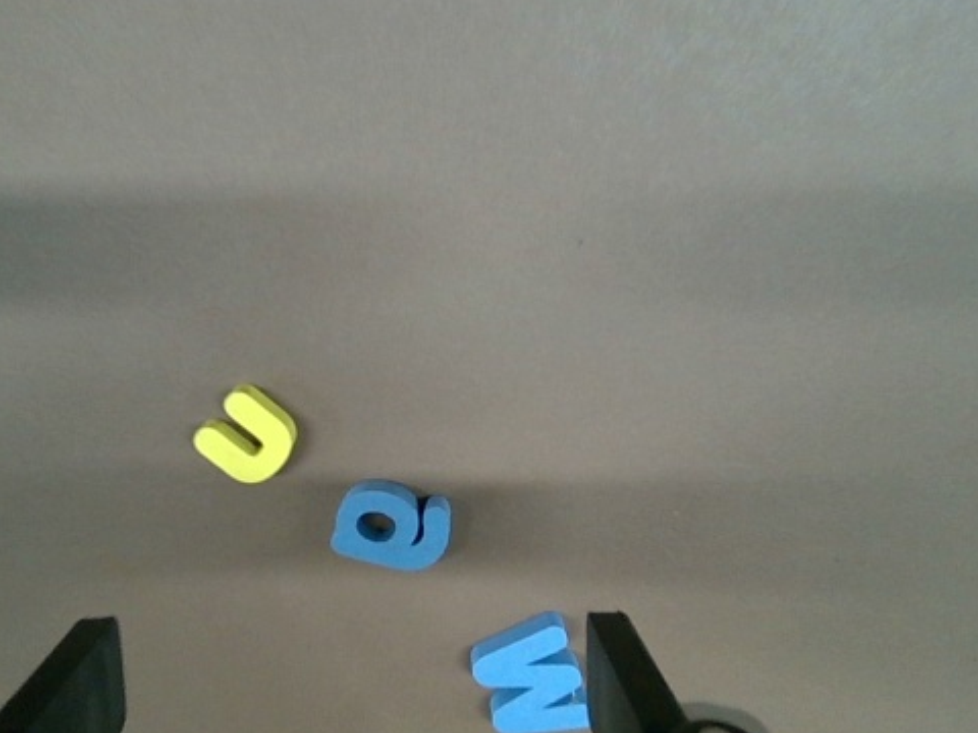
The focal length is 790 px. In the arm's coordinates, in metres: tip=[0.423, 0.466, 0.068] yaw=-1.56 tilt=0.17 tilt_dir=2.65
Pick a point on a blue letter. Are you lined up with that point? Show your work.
Blue letter: at (528, 662)
Going straight down, the gripper lands at: (386, 486)
Offset right in the picture ≈ 0.042 m
Offset up in the picture ≈ -0.058 m
Picture right, in the arm's axes = (cos(yaw), sin(yaw)) = (cos(-1.56), sin(-1.56)) = (0.011, -1.000)
Picture up, in the arm's axes = (-sin(yaw), cos(yaw)) = (1.000, 0.011)
Move = offset right · picture right + offset up · picture up = 0.042 · (0.011, -1.000) + (-0.058) · (1.000, 0.011) = (-0.058, -0.043) m
Target = tip + move = (0.423, 0.466) + (-0.058, -0.043) = (0.365, 0.423) m
Distance to move = √((-0.058)² + (-0.043)²) = 0.072 m
Lined up (within 0.02 m)? 0.072 ≥ 0.02, so no
